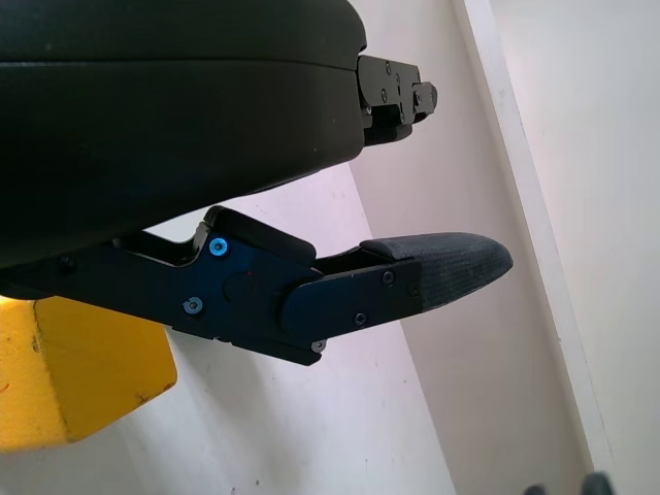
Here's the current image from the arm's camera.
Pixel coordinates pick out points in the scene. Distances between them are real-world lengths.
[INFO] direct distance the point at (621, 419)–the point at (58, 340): 0.693m.
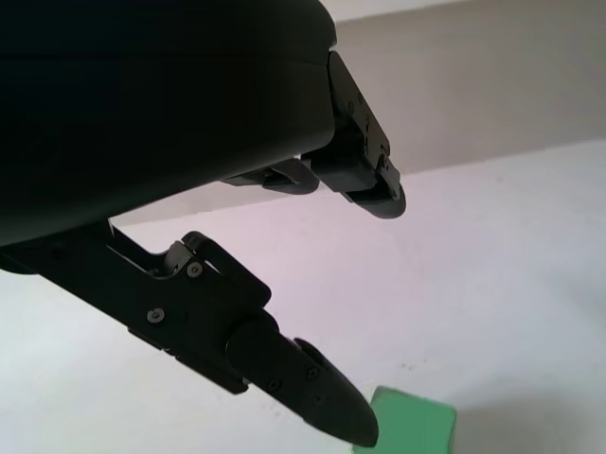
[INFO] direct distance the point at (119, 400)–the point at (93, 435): 0.029m.
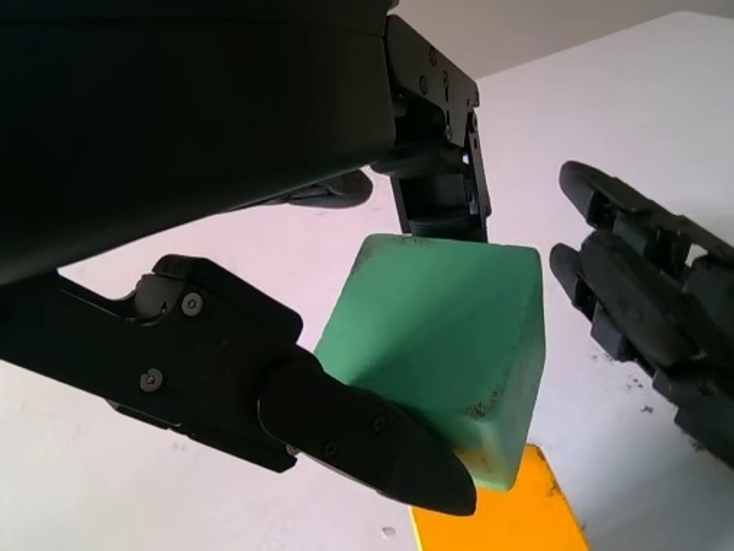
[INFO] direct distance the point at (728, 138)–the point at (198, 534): 0.454m.
